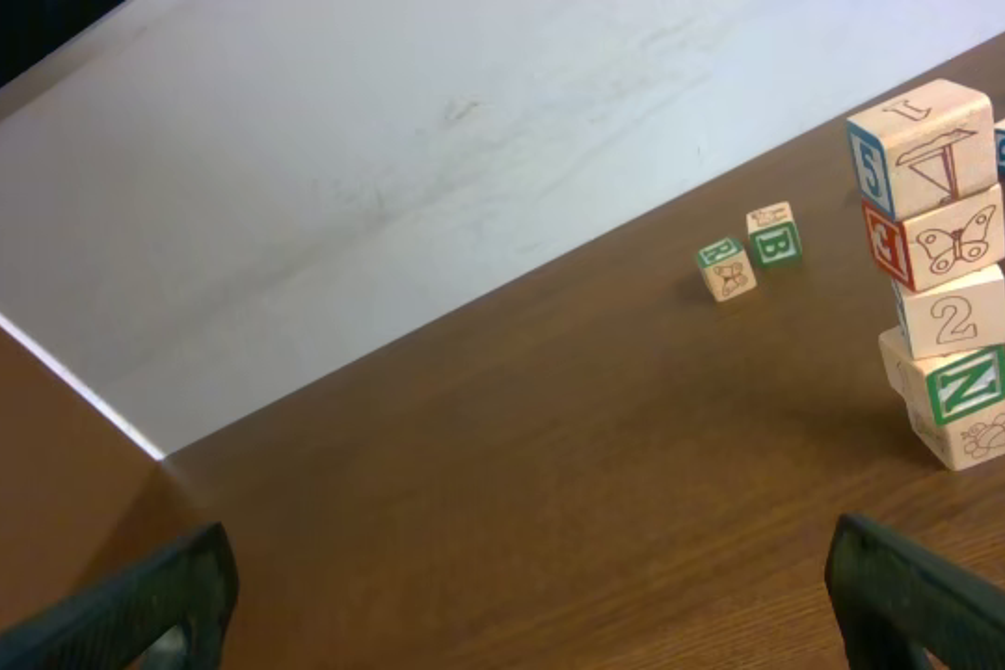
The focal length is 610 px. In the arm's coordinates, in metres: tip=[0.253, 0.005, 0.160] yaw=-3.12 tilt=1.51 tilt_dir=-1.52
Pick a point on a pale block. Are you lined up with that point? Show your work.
Pale block: at (920, 138)
Where the gripper would land if lowered straight down: below the image
Gap right in the image: about 0.122 m
Gap up in the image: about 0.122 m
Image right, in the arm's axes = (cos(yaw), sin(yaw)) = (cos(-3.12), sin(-3.12)) = (-1.000, -0.022)
Image up, in the arm's axes = (-sin(yaw), cos(yaw)) = (0.022, -1.000)
Move = gap right * image right + gap up * image up = 0.122 * (-1.000, -0.022) + 0.122 * (0.022, -1.000) = (-0.119, -0.125) m
Goal = tip + move = (0.253, 0.005) + (-0.119, -0.125) = (0.134, -0.120) m
Length of the move = sqrt((-0.119)^2 + (-0.125)^2) = 0.173 m
Lined up (within 0.02 m)? 0.173 >= 0.02, so no
